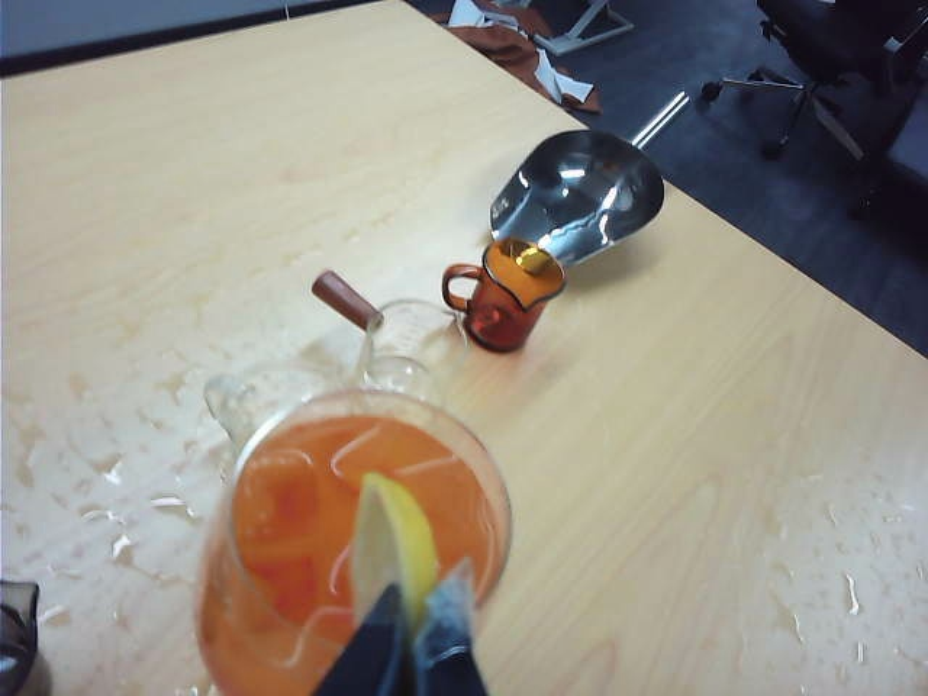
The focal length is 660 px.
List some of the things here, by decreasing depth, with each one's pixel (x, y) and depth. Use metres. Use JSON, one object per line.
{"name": "brown cloth", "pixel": [511, 50], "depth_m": 2.488}
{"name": "black office chair", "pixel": [885, 42], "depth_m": 2.186}
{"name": "metal scoop", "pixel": [574, 196], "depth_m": 0.600}
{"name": "clear glass cup", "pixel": [412, 347], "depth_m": 0.447}
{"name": "small amber glass pitcher", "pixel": [516, 279], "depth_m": 0.431}
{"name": "clear glass cup", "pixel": [273, 611], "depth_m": 0.139}

